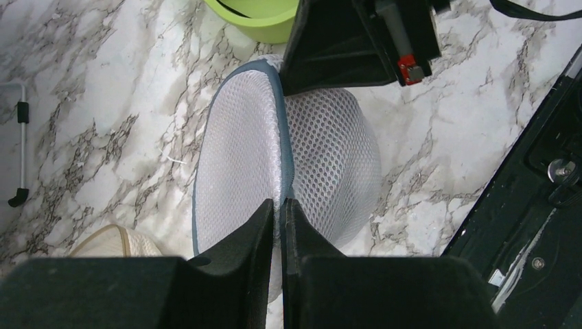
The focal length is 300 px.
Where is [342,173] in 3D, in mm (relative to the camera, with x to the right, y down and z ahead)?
(32, 4, 199)

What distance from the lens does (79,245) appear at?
0.337 m

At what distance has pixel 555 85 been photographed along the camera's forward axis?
322mm

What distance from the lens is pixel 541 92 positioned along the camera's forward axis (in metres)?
0.323

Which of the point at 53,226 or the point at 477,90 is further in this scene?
the point at 53,226

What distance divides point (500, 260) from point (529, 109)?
0.167m

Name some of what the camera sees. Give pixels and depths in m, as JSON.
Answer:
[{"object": "laundry bag", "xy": [329, 157], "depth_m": 0.197}]

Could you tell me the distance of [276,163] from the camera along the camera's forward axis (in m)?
0.159

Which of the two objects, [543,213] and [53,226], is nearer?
[543,213]

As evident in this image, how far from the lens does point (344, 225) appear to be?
21.9 centimetres

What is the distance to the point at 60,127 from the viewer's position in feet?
1.201

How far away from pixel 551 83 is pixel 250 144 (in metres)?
0.347

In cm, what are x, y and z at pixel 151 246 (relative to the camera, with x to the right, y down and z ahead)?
(-15.5, 8.5, 32.2)

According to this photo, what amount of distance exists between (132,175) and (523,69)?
46.2cm

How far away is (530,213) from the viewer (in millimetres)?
306

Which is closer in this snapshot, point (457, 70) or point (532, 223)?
point (532, 223)

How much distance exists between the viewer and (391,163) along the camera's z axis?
1.073 ft

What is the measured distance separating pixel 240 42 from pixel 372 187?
0.804 ft
